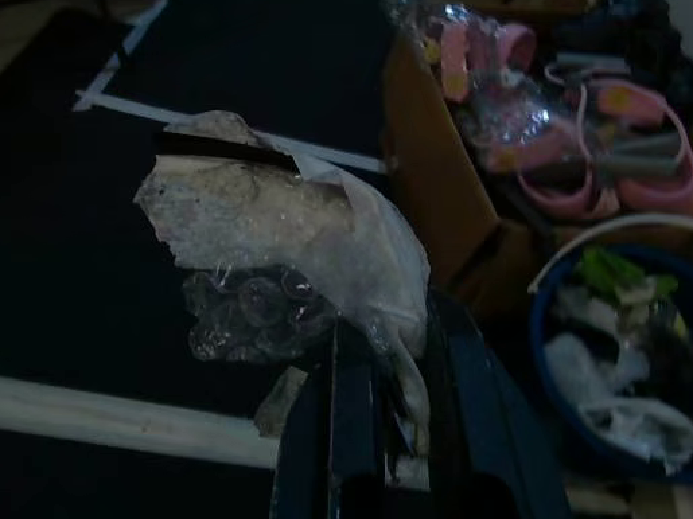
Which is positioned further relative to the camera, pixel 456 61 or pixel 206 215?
pixel 456 61

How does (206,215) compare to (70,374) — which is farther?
(70,374)

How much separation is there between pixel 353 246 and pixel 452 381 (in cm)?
3.1

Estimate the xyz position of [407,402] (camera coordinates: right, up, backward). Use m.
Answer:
(0.010, -0.022, -0.086)

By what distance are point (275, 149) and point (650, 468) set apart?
675 millimetres

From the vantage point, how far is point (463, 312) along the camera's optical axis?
9.2 cm

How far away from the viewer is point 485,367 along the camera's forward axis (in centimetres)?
8.1

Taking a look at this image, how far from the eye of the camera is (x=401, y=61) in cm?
98.0

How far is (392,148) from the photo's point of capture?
113.3cm

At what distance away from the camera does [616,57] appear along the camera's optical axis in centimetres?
89.9

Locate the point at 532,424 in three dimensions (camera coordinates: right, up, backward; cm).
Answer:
(2.5, -2.2, -7.4)

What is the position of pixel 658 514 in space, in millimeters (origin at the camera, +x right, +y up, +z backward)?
(466, -379, -821)

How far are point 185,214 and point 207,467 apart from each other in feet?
2.54

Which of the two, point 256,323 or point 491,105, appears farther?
point 491,105

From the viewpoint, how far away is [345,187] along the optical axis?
0.10m

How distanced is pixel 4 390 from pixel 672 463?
2.926 ft

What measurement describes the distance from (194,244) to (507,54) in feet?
3.01

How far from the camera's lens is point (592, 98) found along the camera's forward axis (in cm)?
79.9

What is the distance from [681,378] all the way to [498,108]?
0.45 m

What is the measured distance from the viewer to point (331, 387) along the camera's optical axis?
0.261 ft

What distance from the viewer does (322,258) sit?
100 mm
